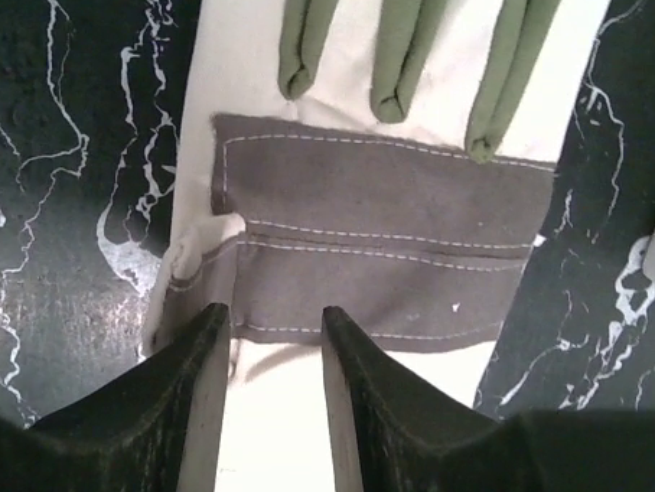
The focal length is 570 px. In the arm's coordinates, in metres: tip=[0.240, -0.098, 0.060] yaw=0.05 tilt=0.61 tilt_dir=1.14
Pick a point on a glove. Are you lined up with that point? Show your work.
Glove: at (385, 74)
Where the gripper would land, going straight down: (238, 262)
Offset right in the image ≈ 0.049 m
Offset up in the image ≈ 0.060 m
Image right, in the arm's axes = (cos(yaw), sin(yaw)) = (cos(0.05), sin(0.05)) = (0.999, 0.050)
Image up, in the arm's axes = (-sin(yaw), cos(yaw)) = (-0.050, 0.999)
Move = offset right × image right + offset up × image up = 0.049 × (0.999, 0.050) + 0.060 × (-0.050, 0.999) = (0.046, 0.062) m
New position = tip + move = (0.240, -0.098) + (0.046, 0.062) = (0.286, -0.036) m
Length of the move = √(0.046² + 0.062²) = 0.077 m
Lined up (within 0.02 m)? 0.077 ≥ 0.02, so no
